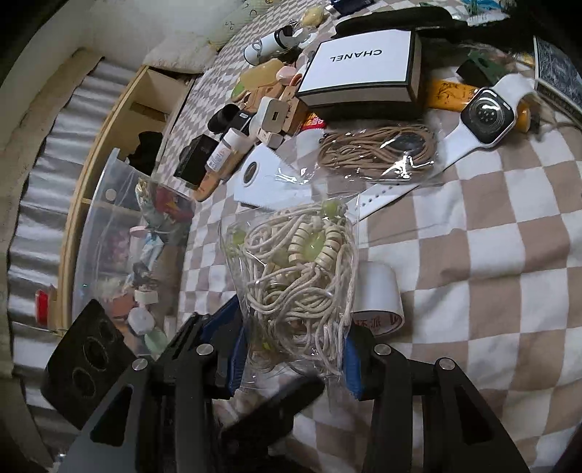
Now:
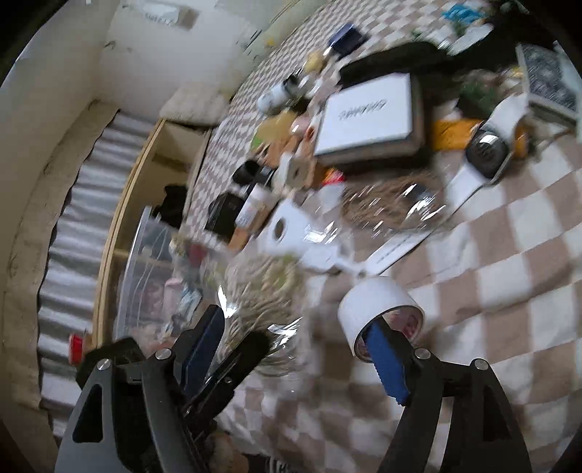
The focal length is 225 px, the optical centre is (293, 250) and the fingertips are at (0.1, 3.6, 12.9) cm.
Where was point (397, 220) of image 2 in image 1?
[379, 167]
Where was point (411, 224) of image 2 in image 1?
[395, 175]
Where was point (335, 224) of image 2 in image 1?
[309, 169]
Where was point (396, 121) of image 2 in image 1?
[390, 69]
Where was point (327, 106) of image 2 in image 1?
[317, 51]
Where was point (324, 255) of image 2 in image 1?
[294, 199]
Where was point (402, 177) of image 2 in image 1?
[389, 126]
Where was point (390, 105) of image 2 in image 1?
[386, 54]
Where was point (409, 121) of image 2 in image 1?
[405, 71]
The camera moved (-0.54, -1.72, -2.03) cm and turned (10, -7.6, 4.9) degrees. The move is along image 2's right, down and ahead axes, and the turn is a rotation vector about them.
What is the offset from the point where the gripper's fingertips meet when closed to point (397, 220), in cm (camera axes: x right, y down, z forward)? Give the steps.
Same point in image 1: (379, 167)
Lens distortion: too large to triangulate
Estimated depth ≈ 17.6 cm
Right of the camera ≈ 8.9 cm
Down from the camera ≈ -2.5 cm
Offset = (right, down, depth) - fingertips = (8.9, -2.5, 17.6) - (0.1, 3.6, 12.9) = (8.8, -6.1, 4.7) cm
Between the fingers? no
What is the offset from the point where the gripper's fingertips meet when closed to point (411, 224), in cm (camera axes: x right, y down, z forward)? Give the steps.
Same point in image 1: (395, 175)
Lens distortion: too large to triangulate
Estimated depth ≈ 16.6 cm
Right of the camera ≈ 9.8 cm
Down from the camera ≈ -2.1 cm
Offset = (right, down, depth) - fingertips = (9.8, -2.1, 16.6) - (0.1, 3.6, 12.9) = (9.7, -5.7, 3.7) cm
Between the fingers? no
